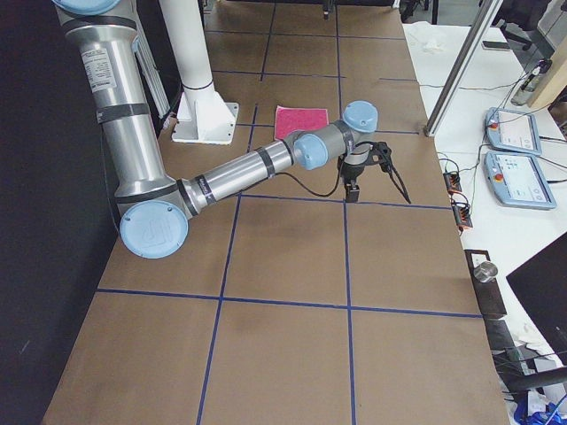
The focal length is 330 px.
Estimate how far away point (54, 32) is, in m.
0.85
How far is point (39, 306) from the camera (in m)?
0.92
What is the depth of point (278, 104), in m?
1.58
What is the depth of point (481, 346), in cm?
94.3
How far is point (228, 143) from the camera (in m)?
1.41
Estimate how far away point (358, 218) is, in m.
1.20
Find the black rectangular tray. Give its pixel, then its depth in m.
(488, 295), 1.068 m
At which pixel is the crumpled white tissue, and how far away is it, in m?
(429, 47), 2.040 m
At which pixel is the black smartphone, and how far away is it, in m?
(491, 44), 2.048 m
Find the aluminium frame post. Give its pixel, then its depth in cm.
(477, 39), 107.2 cm
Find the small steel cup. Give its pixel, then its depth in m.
(485, 271), 1.096 m
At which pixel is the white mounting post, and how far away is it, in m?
(203, 116), 1.360 m
